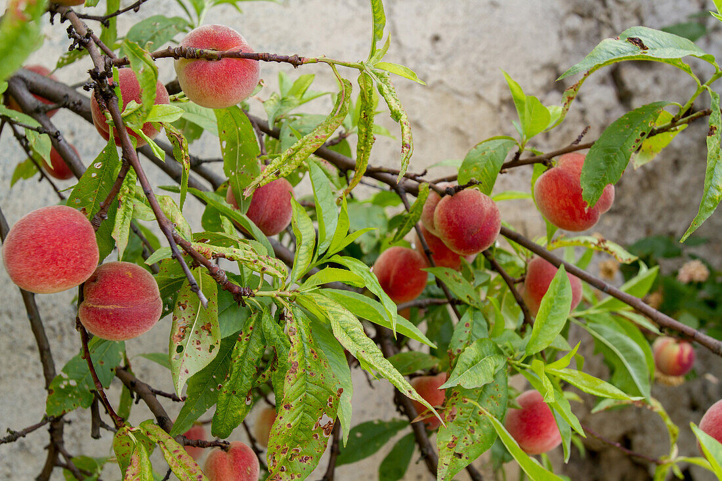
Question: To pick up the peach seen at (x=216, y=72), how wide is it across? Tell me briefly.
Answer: Best guess: 61 mm.

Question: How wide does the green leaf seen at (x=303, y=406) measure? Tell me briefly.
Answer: I'd estimate 38 mm.

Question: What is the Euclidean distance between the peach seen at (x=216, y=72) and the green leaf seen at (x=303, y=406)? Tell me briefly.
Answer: Around 240 mm, point to point.

